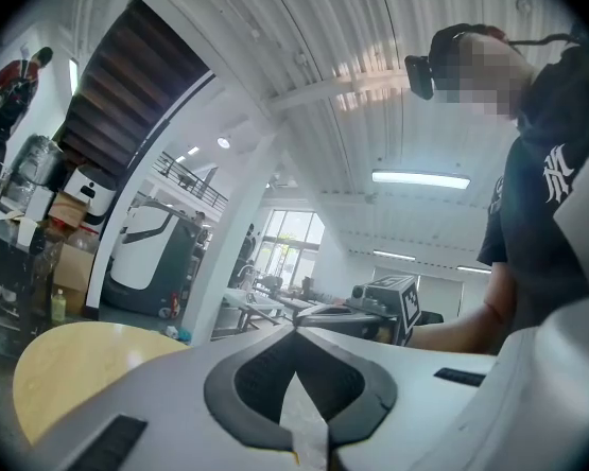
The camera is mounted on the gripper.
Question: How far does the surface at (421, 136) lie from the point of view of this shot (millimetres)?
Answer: 1336 mm.

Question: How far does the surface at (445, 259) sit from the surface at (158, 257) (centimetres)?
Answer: 632.9 cm.

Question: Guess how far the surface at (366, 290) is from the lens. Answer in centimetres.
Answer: 23.2 cm.

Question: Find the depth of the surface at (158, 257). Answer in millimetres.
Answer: 1208 mm.

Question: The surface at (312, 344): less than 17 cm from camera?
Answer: Yes.

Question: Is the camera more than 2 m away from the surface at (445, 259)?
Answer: Yes.

